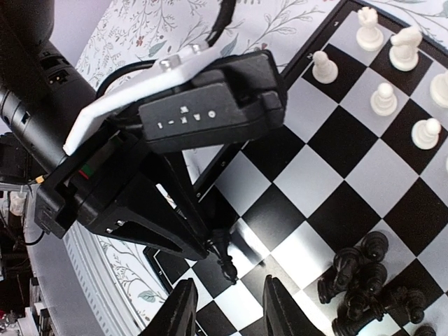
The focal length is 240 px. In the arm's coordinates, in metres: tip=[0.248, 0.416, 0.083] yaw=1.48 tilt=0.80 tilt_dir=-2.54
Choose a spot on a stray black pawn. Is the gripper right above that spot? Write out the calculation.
Stray black pawn: at (375, 243)
Where the gripper would land: (278, 259)
Offset right in the picture ≈ 0.060 m
Offset up in the picture ≈ 0.013 m
Picture right, in the arm's axes = (cos(yaw), sin(yaw)) = (cos(1.48), sin(1.48)) = (0.091, 0.996)
Picture up, in the arm's axes = (-sin(yaw), cos(yaw)) = (-0.996, 0.091)
Move = offset right × picture right + offset up × picture up = 0.060 × (0.091, 0.996) + 0.013 × (-0.996, 0.091) = (-0.007, 0.061) m
Goal = tip + move = (0.248, 0.416) + (-0.007, 0.061) = (0.241, 0.477) m
Length of the move = √((-0.007)² + 0.061²) = 0.061 m
Lined up (within 0.02 m)? 0.061 ≥ 0.02, so no
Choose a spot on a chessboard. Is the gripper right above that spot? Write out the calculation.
Chessboard: at (341, 174)
Where the gripper would land: (278, 259)
Offset right in the picture ≈ 0.041 m
Offset up in the picture ≈ 0.050 m
Picture right, in the arm's axes = (cos(yaw), sin(yaw)) = (cos(1.48), sin(1.48)) = (0.091, 0.996)
Picture up, in the arm's axes = (-sin(yaw), cos(yaw)) = (-0.996, 0.091)
Move = offset right × picture right + offset up × picture up = 0.041 × (0.091, 0.996) + 0.050 × (-0.996, 0.091) = (-0.046, 0.045) m
Goal = tip + move = (0.248, 0.416) + (-0.046, 0.045) = (0.202, 0.461) m
Length of the move = √((-0.046)² + 0.045²) = 0.064 m
Lined up (within 0.02 m)? 0.064 ≥ 0.02, so no
